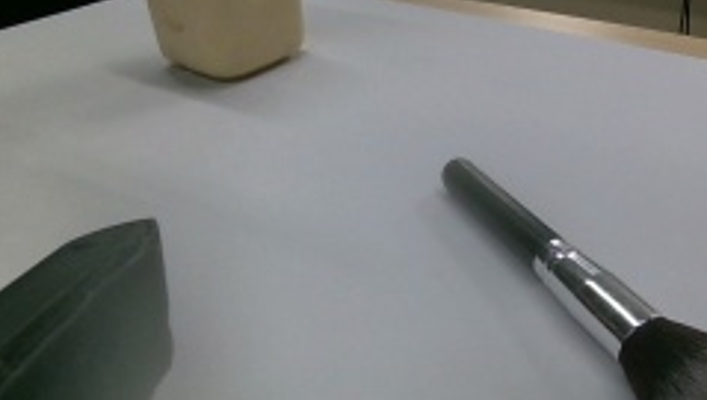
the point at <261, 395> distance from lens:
206mm.
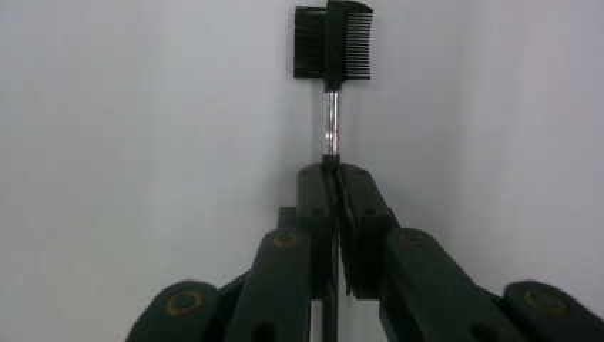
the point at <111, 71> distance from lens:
100mm.
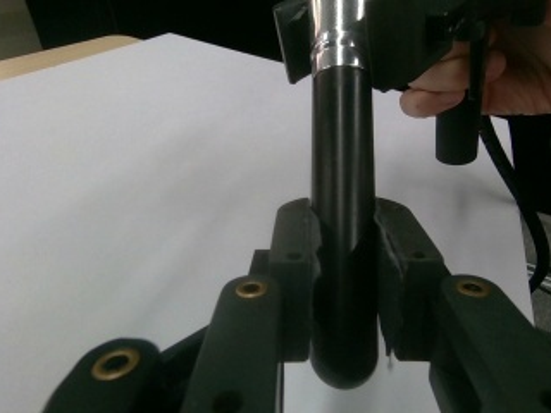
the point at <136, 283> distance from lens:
210mm.
